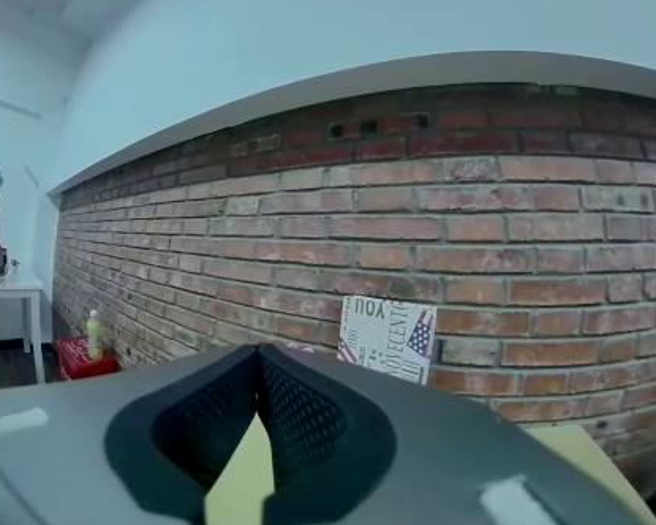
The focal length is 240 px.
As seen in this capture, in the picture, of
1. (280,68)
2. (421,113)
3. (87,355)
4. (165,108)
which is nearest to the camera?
(280,68)

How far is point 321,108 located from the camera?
0.524 m

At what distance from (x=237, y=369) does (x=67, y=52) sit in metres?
3.108

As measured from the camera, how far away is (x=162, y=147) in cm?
64.2

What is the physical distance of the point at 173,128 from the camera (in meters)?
0.524

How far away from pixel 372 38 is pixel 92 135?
1.314 meters

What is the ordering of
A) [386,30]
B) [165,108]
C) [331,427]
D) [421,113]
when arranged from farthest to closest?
[165,108] > [421,113] > [386,30] > [331,427]

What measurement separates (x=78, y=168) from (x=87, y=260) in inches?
20.45

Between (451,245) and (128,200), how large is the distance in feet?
3.739

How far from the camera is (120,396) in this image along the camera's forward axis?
0.052 m

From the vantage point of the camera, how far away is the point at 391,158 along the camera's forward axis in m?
0.484

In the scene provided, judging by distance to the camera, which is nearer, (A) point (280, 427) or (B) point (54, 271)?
(A) point (280, 427)

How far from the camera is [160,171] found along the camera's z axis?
27.60 inches

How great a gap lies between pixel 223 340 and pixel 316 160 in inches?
20.73

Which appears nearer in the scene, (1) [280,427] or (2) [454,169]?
(1) [280,427]

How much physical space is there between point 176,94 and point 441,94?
0.714m

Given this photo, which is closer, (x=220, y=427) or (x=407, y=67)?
(x=220, y=427)

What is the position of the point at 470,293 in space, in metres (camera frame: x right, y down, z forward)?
(0.268, 0.061, 0.447)

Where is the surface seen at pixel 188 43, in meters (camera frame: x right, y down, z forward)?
(-0.414, -0.728, 0.504)

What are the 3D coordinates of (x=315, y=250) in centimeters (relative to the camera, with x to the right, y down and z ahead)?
(-2.7, -2.6, 53.1)

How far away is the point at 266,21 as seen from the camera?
0.419m

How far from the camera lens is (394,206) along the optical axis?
0.486 meters

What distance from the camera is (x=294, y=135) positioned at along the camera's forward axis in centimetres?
54.6
